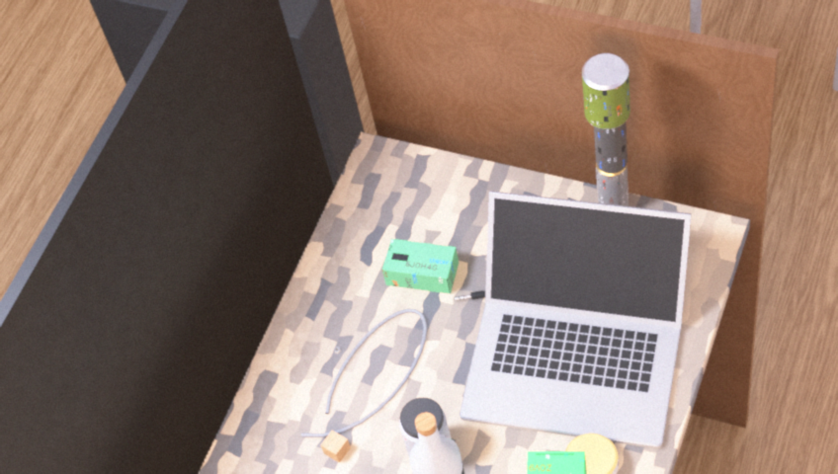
Depth reading at the box at 420,266 (metres)?
about 2.79 meters
How far away from the viewer does the laptop at 579,318 sit (metres)?
about 2.74 meters
Do you think pixel 587,469 or pixel 683,454 is closer to the camera?
pixel 587,469
Tell me the distance from the viewpoint to the cube at 335,446. (Unit: metres)
about 2.64 meters
What is the distance between the camera and pixel 492,382 (metres)?
about 2.70 meters
